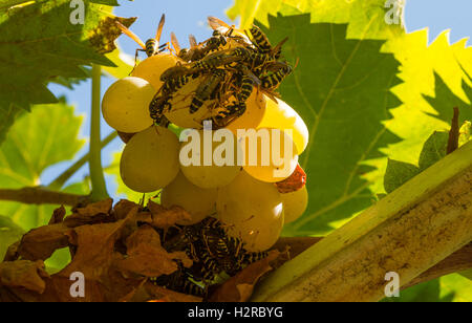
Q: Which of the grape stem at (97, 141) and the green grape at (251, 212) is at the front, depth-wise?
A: the green grape
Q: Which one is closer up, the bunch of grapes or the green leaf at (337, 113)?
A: the bunch of grapes
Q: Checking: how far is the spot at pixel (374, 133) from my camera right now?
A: 13.9 inches
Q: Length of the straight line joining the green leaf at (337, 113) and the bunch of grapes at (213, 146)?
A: 4.8 inches
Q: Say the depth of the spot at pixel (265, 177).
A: 9.9 inches
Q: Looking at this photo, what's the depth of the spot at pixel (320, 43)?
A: 13.9 inches
